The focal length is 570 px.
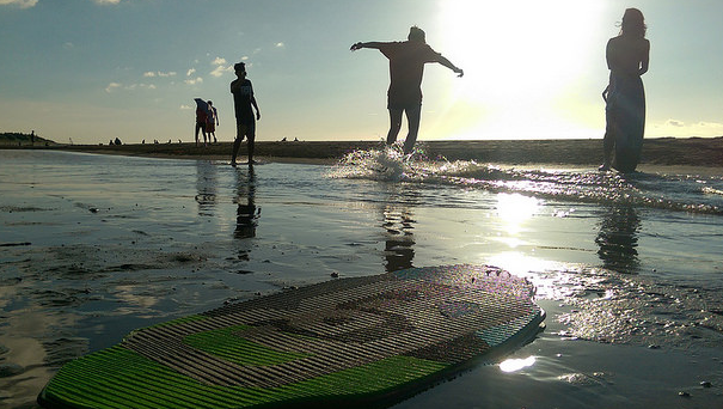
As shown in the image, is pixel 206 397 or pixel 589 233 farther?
pixel 589 233

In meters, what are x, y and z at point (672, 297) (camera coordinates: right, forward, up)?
(1.37, 2.60, -0.41)

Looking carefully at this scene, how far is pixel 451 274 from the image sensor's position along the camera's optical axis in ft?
9.56

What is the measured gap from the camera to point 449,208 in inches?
245

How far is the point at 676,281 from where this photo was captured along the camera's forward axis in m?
2.90

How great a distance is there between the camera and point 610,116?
9.46 meters

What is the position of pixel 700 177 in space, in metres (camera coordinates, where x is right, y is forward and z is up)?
(5.43, 9.43, 0.43)

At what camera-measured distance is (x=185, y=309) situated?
7.62 ft

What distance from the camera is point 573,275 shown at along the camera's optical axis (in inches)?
119

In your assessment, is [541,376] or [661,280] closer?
[541,376]

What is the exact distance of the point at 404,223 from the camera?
5.04 m

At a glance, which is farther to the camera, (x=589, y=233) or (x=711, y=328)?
(x=589, y=233)

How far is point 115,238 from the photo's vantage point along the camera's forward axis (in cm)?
390

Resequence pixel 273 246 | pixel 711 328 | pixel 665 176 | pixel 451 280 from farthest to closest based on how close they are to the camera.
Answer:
1. pixel 665 176
2. pixel 273 246
3. pixel 451 280
4. pixel 711 328

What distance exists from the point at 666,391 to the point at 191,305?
1738 millimetres

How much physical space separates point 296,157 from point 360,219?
684 inches

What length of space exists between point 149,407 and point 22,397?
397mm

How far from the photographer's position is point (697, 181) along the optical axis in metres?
8.57

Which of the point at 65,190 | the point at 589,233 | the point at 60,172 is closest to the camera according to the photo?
the point at 589,233

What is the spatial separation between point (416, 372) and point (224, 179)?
871 cm

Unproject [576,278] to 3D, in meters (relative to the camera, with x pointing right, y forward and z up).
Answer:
(1.10, 2.97, -0.38)

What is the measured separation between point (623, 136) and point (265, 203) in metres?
6.33

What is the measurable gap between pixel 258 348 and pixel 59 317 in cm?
88
